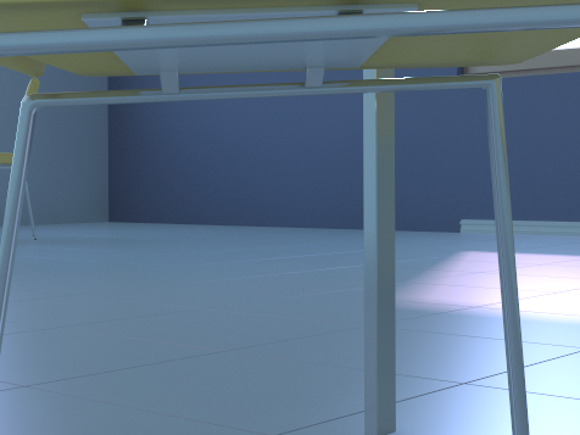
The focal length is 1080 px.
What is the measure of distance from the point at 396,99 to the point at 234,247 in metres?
1.67

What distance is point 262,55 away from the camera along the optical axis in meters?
0.74

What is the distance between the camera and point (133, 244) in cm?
426

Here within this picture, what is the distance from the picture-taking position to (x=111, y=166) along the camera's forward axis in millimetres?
6674

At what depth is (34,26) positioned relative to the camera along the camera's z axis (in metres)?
0.60

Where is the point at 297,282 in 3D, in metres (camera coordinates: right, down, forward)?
(0.02, 0.16, 2.63)

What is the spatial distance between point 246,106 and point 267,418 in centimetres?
491

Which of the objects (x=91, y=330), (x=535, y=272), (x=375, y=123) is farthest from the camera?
(x=535, y=272)

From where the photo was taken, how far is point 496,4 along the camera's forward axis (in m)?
0.58

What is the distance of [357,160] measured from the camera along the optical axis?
5486 mm

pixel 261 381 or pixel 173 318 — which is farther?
pixel 173 318

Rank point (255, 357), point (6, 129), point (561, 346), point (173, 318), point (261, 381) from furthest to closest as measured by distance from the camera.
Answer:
point (6, 129), point (173, 318), point (561, 346), point (255, 357), point (261, 381)

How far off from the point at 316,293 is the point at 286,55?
164 centimetres

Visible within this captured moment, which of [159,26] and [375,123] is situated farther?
[375,123]

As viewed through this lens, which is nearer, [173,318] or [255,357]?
[255,357]

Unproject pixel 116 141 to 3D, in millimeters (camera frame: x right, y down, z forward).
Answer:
(-1076, -468, 6639)

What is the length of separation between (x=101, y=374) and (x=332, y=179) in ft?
14.0

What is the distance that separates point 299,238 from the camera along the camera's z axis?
468cm

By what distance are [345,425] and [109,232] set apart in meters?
4.35

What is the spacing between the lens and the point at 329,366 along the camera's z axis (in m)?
1.43

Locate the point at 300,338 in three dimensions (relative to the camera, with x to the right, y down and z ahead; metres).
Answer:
(0.02, 0.19, 1.69)

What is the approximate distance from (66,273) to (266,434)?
1.93m

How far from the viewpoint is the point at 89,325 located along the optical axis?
1.83 meters
